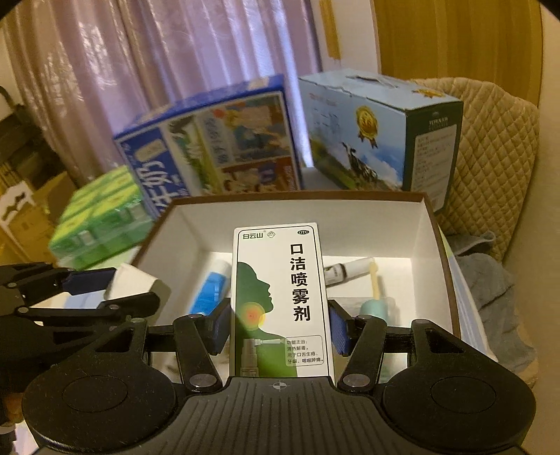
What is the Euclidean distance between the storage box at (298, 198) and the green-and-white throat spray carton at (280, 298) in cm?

19.9 cm

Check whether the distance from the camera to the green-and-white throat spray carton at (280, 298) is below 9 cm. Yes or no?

No

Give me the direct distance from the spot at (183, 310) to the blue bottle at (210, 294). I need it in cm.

5.6 cm

